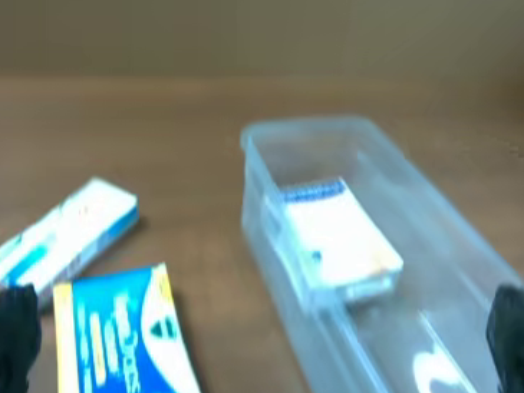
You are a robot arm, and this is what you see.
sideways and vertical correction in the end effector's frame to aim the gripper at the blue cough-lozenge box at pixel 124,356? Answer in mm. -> 88 millimetres left, 174 millimetres down
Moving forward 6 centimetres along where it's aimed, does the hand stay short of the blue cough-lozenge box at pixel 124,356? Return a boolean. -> true
